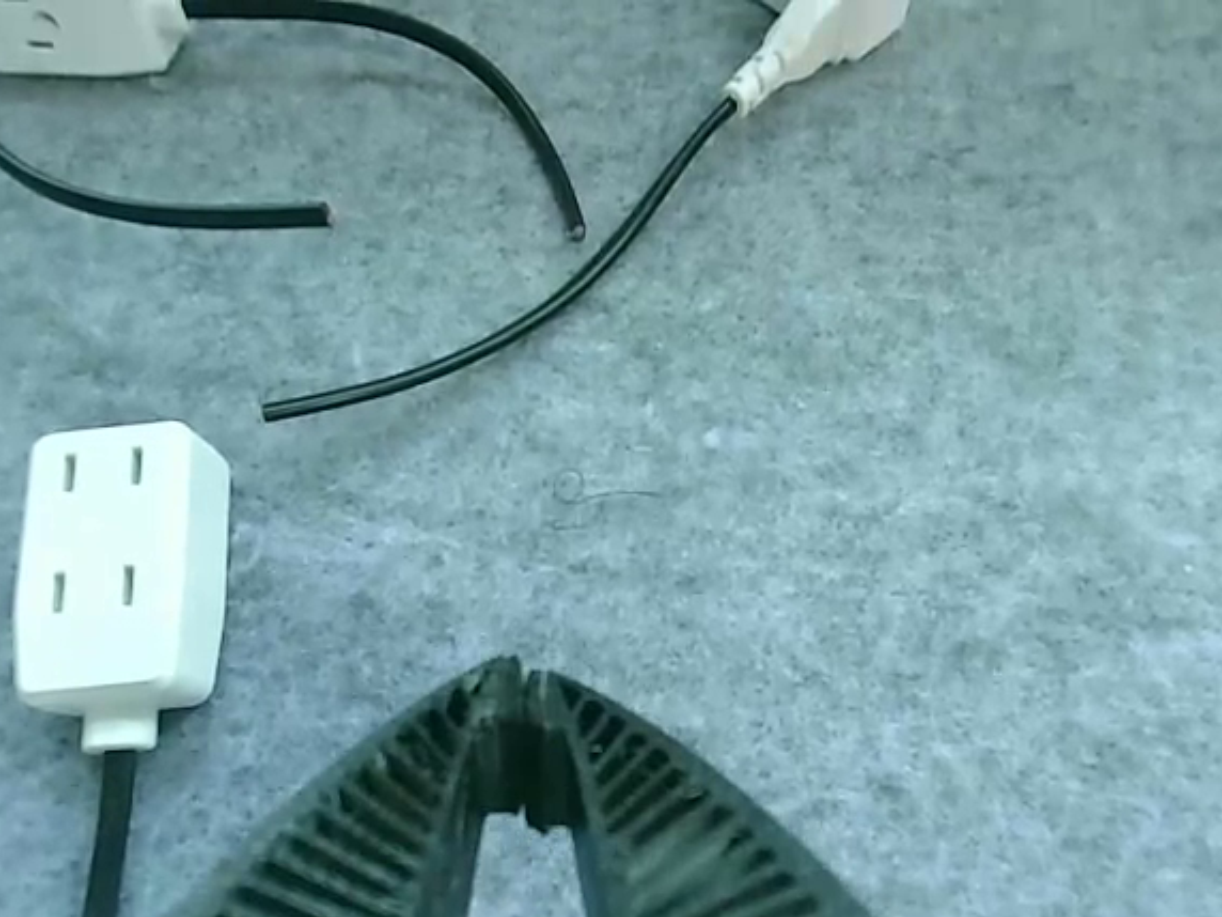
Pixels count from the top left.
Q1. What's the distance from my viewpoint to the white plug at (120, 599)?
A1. 16 centimeters

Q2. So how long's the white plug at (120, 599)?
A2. 6 centimeters

